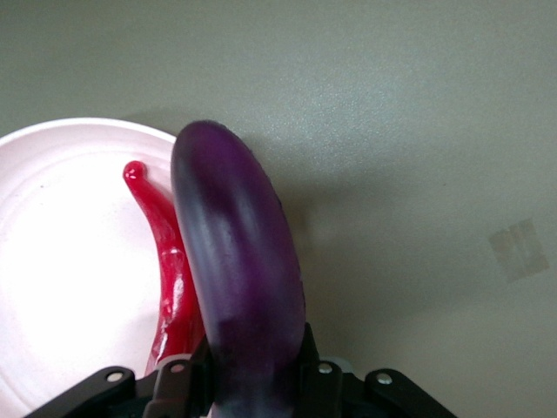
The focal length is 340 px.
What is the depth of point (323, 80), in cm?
16.8
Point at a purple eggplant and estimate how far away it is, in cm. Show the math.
Location: (235, 230)
Opposite edges: (193, 278), (297, 259)
Size in the image = √((297 - 193)² + (278 - 259)²) = 106 px
Actual size ≈ 4.0 cm
Depth = focal length · actual size / size in the image = 340 · 4.0 / 106 = 12.8 cm
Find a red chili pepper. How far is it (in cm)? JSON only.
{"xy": [180, 331], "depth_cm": 15.9}
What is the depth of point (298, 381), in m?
0.128
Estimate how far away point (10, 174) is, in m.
0.167
